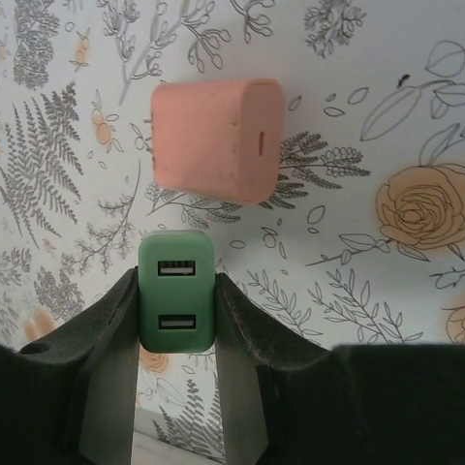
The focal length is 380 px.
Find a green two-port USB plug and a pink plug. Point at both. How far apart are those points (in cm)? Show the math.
Green two-port USB plug: pixel (175, 293), depth ≈ 13.0 cm
Pink plug: pixel (217, 139), depth ≈ 12.7 cm
Difference in the image plane ≈ 5.3 cm
Depth difference = 13.0 - 12.7 = 0.3 cm
Straight-line distance = √(difference in the image plane² + depth difference²) = √(5.3² + 0.3²) = 5.3 cm
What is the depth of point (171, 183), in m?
0.148
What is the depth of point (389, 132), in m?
0.116
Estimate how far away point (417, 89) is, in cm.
10.8
